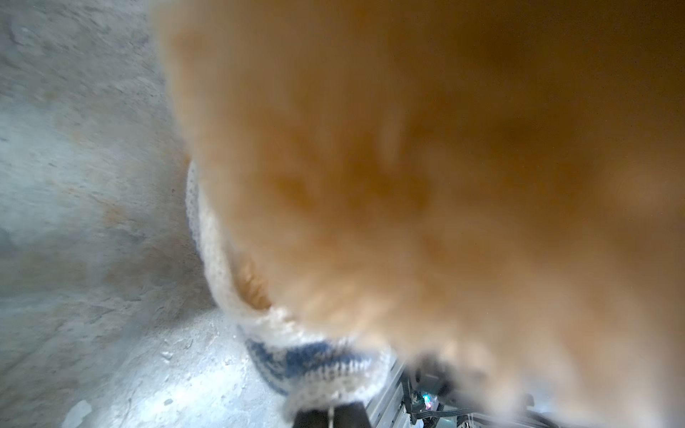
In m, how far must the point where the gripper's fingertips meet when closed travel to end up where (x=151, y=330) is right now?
0.085

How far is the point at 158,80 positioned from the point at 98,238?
0.271ft

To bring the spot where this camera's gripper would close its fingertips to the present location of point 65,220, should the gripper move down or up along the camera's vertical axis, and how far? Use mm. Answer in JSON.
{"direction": "up", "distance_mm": 54}

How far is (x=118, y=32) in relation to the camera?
115 mm

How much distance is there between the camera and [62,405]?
8.7cm

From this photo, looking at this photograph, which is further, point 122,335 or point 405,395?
point 405,395

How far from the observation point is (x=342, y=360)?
7.5cm

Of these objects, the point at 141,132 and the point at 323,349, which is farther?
the point at 141,132

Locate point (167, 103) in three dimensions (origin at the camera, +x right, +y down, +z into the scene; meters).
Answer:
(-0.088, -0.064, 0.130)

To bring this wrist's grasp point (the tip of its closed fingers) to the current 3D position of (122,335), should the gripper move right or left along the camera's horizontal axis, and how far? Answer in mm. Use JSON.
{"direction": "left", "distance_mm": 89}

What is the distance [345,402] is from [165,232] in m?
0.113

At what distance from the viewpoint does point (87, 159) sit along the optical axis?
10.0cm

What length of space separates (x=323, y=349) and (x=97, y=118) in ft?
0.434

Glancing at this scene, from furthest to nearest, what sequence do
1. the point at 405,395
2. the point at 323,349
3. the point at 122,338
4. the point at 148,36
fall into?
the point at 405,395, the point at 148,36, the point at 122,338, the point at 323,349

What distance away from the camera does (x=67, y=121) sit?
9.7 cm

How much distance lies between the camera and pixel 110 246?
4.07 inches

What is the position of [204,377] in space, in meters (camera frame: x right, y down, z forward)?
(-0.068, 0.075, 0.129)

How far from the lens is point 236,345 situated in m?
0.147

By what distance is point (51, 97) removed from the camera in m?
0.094

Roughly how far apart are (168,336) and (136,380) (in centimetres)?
1.9

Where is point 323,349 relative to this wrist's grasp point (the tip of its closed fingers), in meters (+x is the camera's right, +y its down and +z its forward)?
(-0.002, -0.014, -0.017)

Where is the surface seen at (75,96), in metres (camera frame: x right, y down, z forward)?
(-0.106, -0.052, 0.100)

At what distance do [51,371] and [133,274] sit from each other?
3.8cm

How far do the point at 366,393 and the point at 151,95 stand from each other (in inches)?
6.32

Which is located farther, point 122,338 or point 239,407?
point 239,407

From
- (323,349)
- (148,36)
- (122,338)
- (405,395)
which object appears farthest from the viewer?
(405,395)

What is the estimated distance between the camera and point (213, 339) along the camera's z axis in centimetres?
13.5
